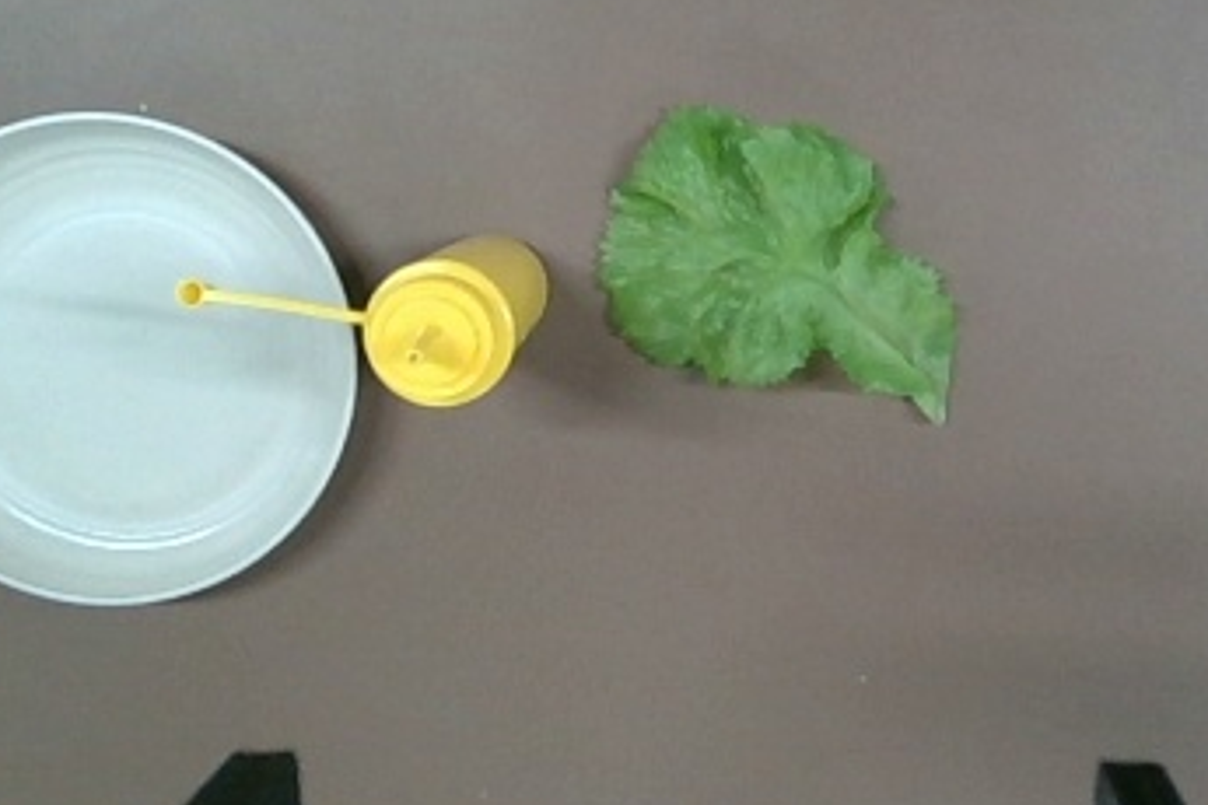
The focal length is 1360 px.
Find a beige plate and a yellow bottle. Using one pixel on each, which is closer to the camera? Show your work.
Beige plate: pixel (92, 358), depth ≈ 55.2 cm
Yellow bottle: pixel (453, 323), depth ≈ 42.0 cm
Depths: 42.0 < 55.2
Answer: yellow bottle
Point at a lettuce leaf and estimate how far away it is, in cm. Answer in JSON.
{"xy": [775, 257], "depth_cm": 56.5}
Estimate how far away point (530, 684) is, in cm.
58.9
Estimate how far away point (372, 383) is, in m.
0.57
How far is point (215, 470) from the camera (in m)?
0.56
